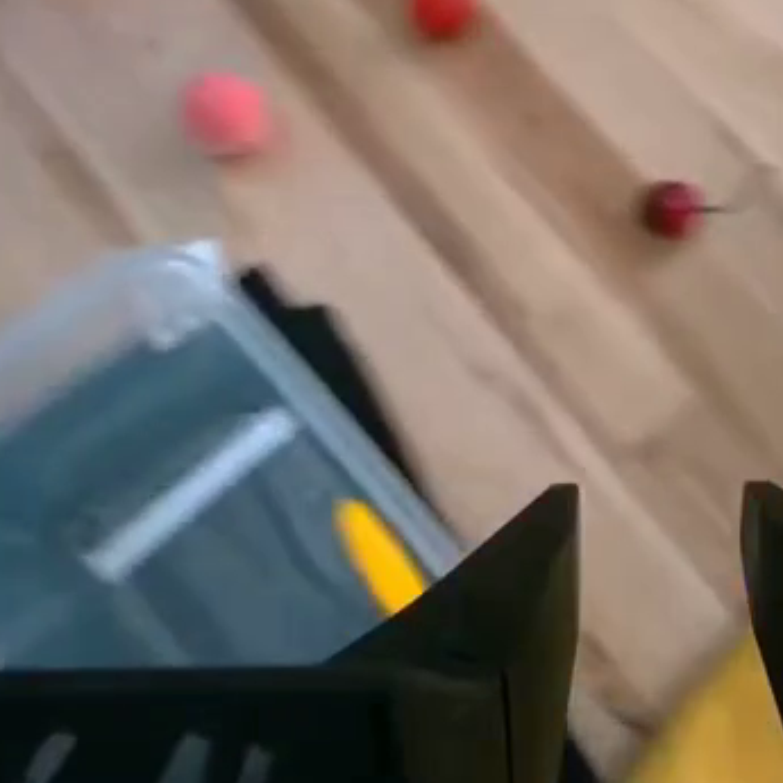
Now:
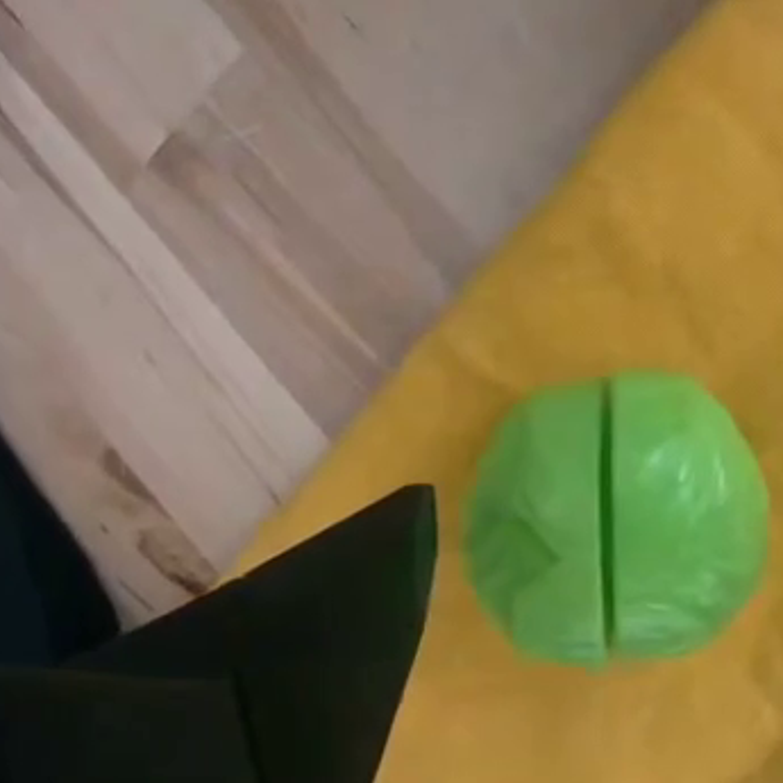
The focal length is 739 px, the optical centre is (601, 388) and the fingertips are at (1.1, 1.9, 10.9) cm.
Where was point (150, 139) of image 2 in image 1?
[634, 439]
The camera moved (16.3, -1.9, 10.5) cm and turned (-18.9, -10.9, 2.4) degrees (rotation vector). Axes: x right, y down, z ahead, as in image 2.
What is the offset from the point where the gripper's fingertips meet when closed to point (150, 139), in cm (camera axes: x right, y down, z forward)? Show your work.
Match in image 1: (634, 439)
Lens distortion: small
With the camera's turn undone = (634, 439) rotated by (18.9, 10.9, -2.4) degrees = (780, 183)
Parallax in x = 780 − 150 = 630 px
Pixels from centre = 780 − 601 = 179 px
Depth = (focal length × move right − pixels from centre × move ahead) / parallax = (739 × 16.3 − 179 × 10.5) / 630 = (12045.7 − 1879.5) / 630 = 10166.2 / 630 = 16.1 cm
Right of the camera ≈ -10.0 cm
Down from the camera ≈ -5.5 cm
From the fingertips = (right, down, depth) − fingertips = (-10.0, -5.5, 16.1) − (1.1, 1.9, 10.9) = (-11.1, -7.4, 5.2) cm
If I closed now, would that point be between the fingertips? no
